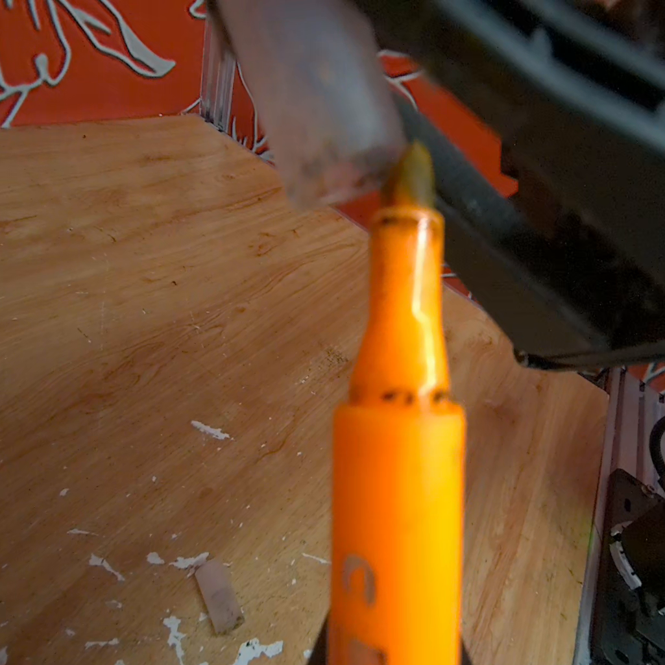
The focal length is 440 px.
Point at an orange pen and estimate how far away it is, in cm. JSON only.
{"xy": [399, 428], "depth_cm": 4.8}
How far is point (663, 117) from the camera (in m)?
0.05
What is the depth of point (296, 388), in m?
0.38
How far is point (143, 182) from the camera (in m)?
0.50
